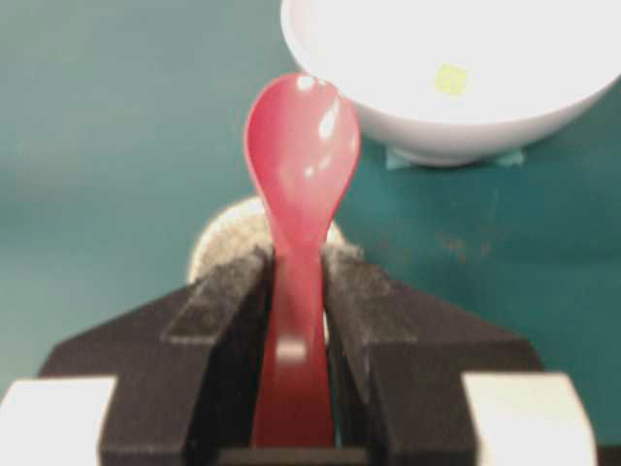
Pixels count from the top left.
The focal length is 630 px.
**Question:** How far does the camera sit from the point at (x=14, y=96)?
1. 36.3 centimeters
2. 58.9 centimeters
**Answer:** 1

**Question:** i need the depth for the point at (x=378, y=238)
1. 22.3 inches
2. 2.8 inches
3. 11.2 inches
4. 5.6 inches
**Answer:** 3

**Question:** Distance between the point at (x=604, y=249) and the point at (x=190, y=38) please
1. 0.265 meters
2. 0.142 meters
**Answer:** 1

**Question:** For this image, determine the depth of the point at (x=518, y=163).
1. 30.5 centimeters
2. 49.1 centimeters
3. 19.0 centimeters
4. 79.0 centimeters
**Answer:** 1

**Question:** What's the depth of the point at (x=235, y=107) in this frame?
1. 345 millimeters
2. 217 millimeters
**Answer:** 1

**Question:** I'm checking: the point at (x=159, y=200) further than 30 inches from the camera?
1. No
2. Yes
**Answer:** 1

